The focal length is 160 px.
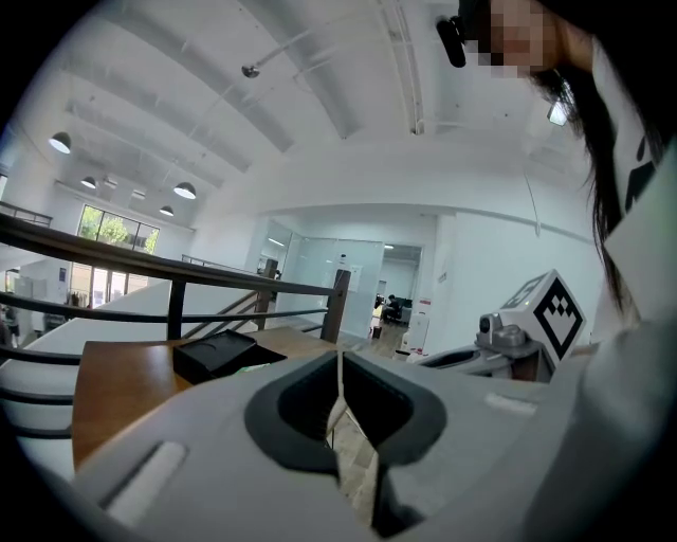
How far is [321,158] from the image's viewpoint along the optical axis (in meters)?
2.366

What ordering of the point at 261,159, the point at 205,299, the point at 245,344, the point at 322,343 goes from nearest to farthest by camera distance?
1. the point at 245,344
2. the point at 322,343
3. the point at 205,299
4. the point at 261,159

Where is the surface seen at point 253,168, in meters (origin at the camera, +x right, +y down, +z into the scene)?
(-2.103, -2.529, 3.225)

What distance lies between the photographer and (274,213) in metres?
2.787

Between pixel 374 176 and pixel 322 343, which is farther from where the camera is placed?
pixel 374 176

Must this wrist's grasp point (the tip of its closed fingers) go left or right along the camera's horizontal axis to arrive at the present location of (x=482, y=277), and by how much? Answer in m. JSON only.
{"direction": "right", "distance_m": 1.494}

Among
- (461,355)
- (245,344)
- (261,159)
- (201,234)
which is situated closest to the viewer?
(461,355)

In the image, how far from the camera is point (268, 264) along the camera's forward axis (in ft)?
8.212

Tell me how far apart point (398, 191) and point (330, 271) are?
2688 mm

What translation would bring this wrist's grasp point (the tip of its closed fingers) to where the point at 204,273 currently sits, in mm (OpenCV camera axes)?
(-573, -47, 444)

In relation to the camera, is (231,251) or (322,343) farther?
(231,251)

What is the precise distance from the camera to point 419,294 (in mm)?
2964

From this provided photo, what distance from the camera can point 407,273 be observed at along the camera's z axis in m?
4.769

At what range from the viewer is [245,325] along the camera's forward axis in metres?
2.219

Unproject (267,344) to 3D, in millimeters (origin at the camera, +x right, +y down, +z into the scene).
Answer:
(-336, 337, 668)

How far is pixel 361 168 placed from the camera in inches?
79.36

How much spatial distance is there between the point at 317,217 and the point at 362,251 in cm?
155.7

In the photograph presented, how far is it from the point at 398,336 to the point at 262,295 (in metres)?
3.563

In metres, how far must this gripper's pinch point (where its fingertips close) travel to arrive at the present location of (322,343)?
0.828

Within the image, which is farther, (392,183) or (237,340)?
(392,183)

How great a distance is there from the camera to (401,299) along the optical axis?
4.682 metres

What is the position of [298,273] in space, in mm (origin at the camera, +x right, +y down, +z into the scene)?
(-1145, 43, 4417)

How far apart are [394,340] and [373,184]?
11.228 ft

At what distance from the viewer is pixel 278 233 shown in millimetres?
4163

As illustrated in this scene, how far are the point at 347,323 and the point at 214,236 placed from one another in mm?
4231

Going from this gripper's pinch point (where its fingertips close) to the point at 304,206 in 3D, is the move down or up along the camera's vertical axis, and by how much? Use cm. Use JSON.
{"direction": "up", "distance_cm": 105.8}

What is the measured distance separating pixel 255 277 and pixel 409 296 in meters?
4.707
